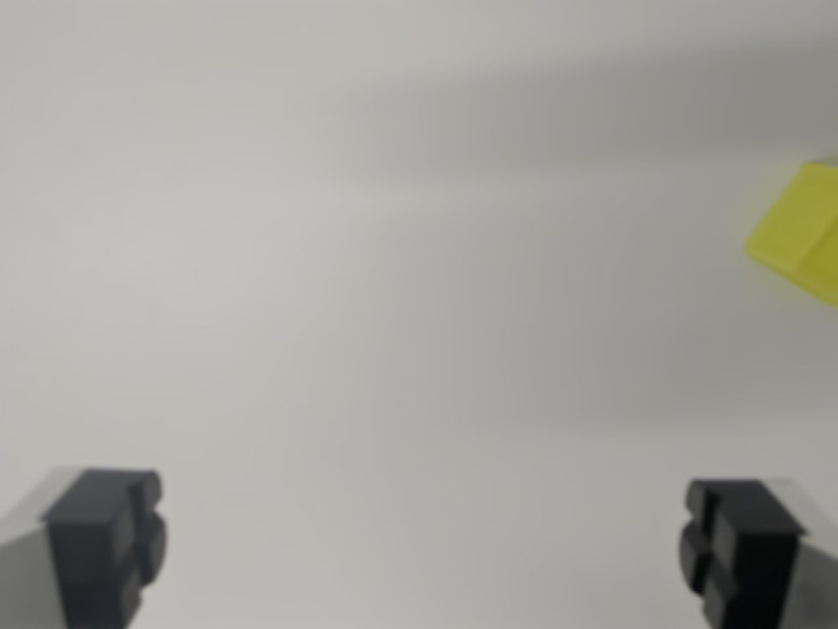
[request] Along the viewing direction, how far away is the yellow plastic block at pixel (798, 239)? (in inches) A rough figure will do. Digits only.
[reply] 12
